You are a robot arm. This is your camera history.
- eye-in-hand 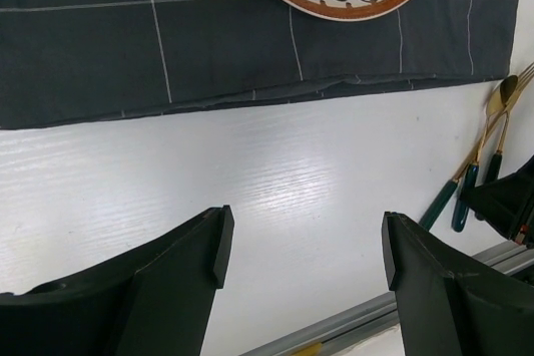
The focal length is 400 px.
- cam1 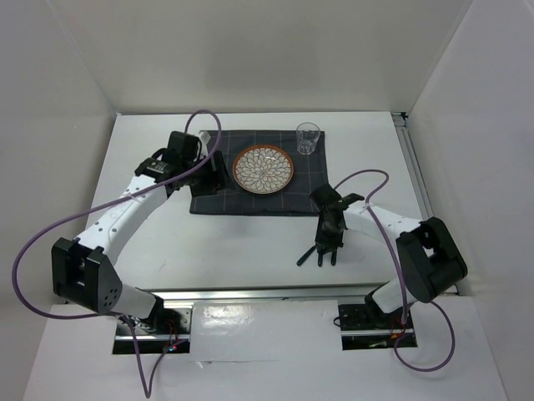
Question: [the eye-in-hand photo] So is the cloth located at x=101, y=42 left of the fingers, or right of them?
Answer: left

